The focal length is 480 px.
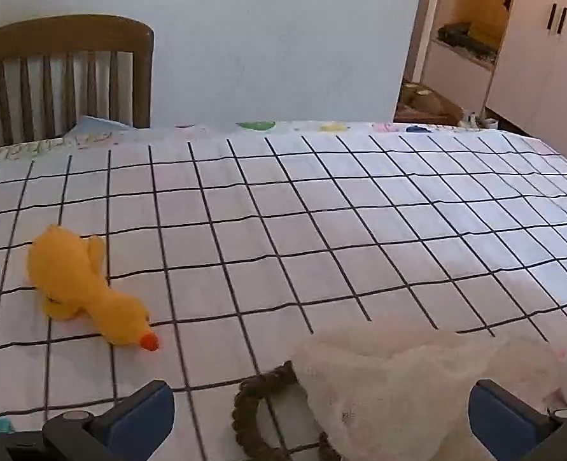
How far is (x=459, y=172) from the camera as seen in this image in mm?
469

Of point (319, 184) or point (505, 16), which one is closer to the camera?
point (319, 184)

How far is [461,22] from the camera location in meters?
2.787

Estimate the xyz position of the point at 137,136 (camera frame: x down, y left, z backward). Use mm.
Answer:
(-97, 148, -464)

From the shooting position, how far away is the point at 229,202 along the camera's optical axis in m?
0.379

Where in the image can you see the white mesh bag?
(391, 408)

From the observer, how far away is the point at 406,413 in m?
0.187

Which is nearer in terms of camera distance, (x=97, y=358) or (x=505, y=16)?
(x=97, y=358)

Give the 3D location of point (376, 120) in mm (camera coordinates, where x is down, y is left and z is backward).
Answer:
(-336, -275, -1393)

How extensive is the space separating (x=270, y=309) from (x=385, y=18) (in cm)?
115.0

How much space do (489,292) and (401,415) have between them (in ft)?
0.557

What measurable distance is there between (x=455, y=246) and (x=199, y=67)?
92.6 cm

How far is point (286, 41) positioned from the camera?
3.785ft

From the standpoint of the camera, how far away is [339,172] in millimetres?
437

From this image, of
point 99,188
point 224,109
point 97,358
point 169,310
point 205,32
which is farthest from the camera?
point 224,109

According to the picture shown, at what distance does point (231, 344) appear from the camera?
0.264 metres

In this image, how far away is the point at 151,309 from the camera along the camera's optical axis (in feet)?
0.915

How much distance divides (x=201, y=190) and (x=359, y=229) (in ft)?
0.440
